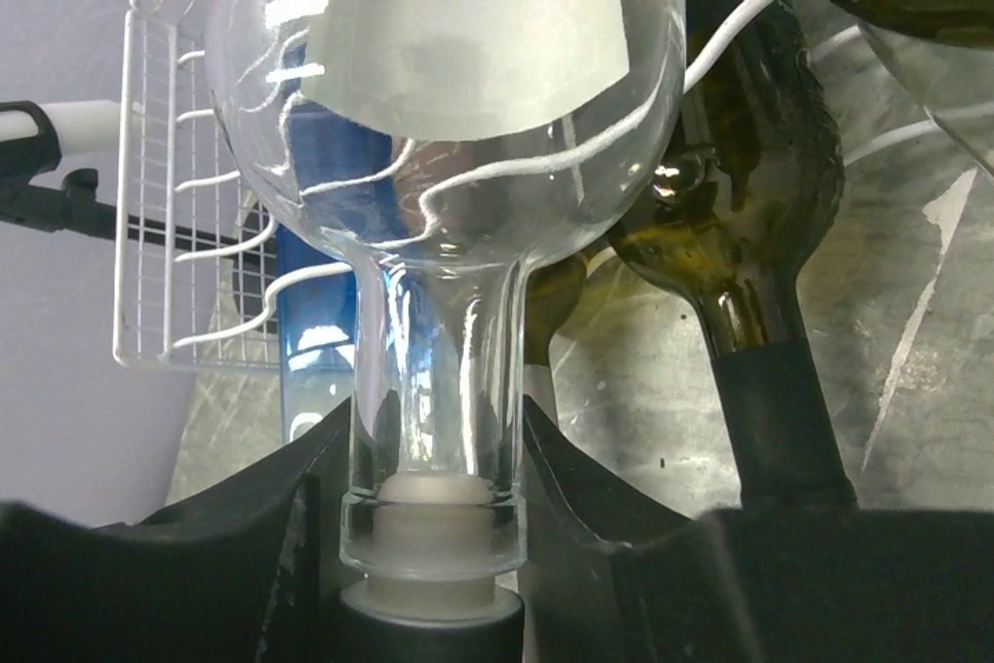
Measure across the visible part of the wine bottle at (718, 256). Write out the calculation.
Physical span ≈ 5.7 cm
Opposite edges: (622, 260), (811, 253)
Span in the image = √((811 − 622)² + (260 − 253)²) = 189 px
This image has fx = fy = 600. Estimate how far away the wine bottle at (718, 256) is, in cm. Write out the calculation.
Distance from the camera = focal length × physical span ÷ span in the image = 600 × 5.7 ÷ 189 = 18.1 cm
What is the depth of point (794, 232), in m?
0.17
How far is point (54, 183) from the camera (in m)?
0.38
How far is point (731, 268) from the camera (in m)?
0.18
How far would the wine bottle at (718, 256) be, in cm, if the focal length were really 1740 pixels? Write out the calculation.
Distance from the camera = focal length × physical span ÷ span in the image = 1740 × 5.7 ÷ 189 = 52.5 cm
